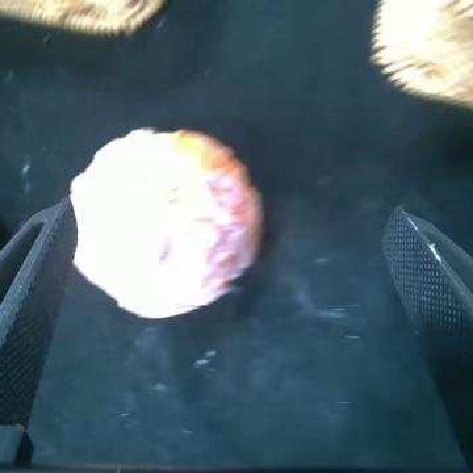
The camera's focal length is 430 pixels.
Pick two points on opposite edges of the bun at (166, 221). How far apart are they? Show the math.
Physical size ≈ 6.8 cm
Opposite edges: (161, 133), (173, 315)
Size in the image = √((173 − 161)² + (315 − 133)²) = 182 px
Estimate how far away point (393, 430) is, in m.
0.19
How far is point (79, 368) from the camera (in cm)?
21.0
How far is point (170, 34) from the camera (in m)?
0.19
